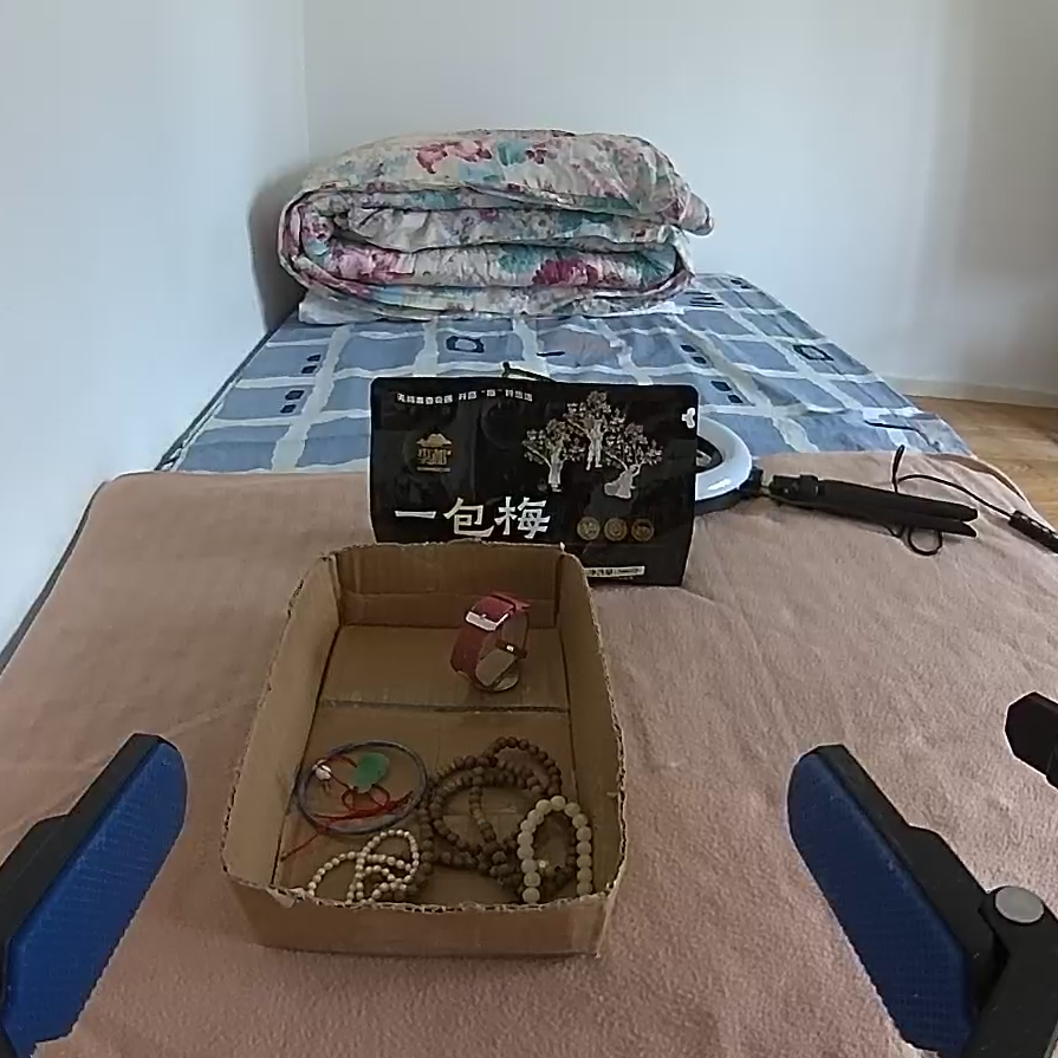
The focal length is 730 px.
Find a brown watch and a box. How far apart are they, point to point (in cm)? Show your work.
Brown watch: pixel (493, 637), depth ≈ 41.4 cm
Box: pixel (362, 664), depth ≈ 46.0 cm
Offset in the image plane ≈ 8.7 cm
Depth offset = 46.0 - 41.4 = 4.6 cm
Total distance = sqrt(offset in the image plane^2 + depth offset^2) = sqrt(8.7^2 + 4.6^2) = 9.8 cm
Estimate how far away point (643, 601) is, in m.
0.522
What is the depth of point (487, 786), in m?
0.377
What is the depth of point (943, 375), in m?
1.775
